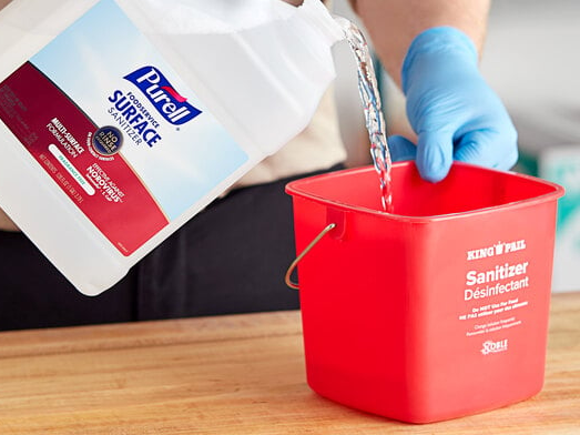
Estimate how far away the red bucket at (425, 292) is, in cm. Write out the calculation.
Edges: (297, 289), (550, 289)
True span ≈ 16.9 cm
Span in pixels = 550 - 297 = 253 px
Focal length ≈ 1870 px
Distance from the camera = focal length × true span / span in pixels = 1870 × 16.9 / 253 = 124.9 cm
